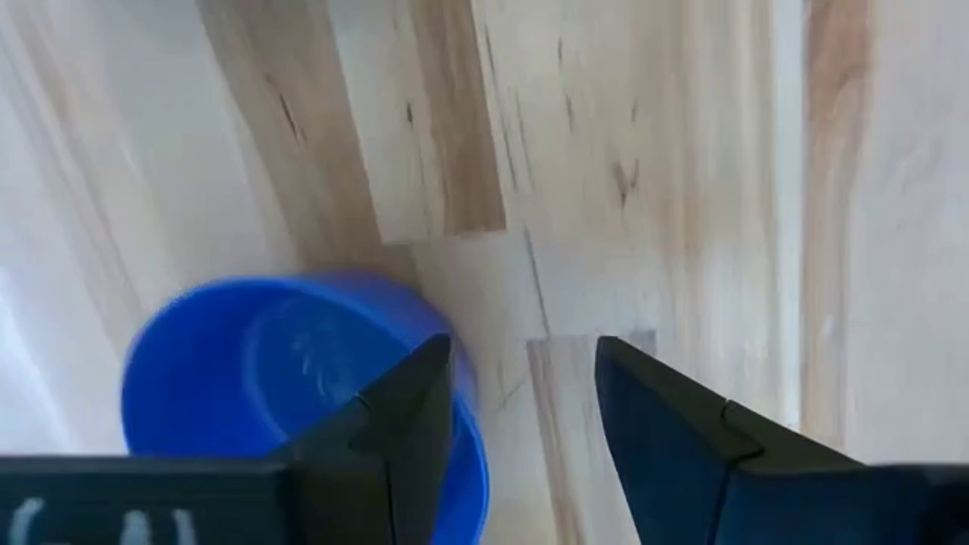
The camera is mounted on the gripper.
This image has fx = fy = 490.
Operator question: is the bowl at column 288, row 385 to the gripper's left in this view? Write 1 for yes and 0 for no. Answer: 1
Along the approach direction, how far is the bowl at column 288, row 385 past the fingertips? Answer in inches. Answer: ~2.8 inches
